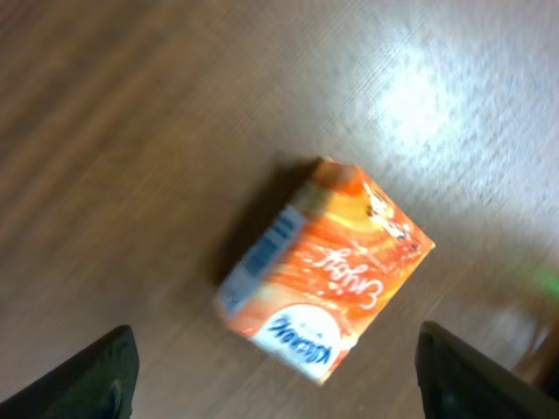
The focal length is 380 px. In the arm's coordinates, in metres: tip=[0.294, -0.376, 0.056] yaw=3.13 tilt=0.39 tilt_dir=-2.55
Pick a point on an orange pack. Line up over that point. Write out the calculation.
Orange pack: at (318, 277)
Going straight down, the gripper lands at: (227, 258)
Error right in the picture ≈ 0.028 m
Error up in the picture ≈ 0.000 m
Picture right, in the arm's axes = (cos(yaw), sin(yaw)) = (cos(3.13), sin(3.13)) = (-1.000, 0.012)
Picture up, in the arm's axes = (-sin(yaw), cos(yaw)) = (-0.012, -1.000)
Move = error right × picture right + error up × picture up = 0.028 × (-1.000, 0.012) + 0.000 × (-0.012, -1.000) = (-0.028, 0.000) m
Goal = tip + move = (0.294, -0.376) + (-0.028, 0.000) = (0.266, -0.376) m
Length of the move = √((-0.028)² + 0.000²) = 0.028 m
Lined up to begin with (within 0.02 m)? 0.028 ≥ 0.02, so no
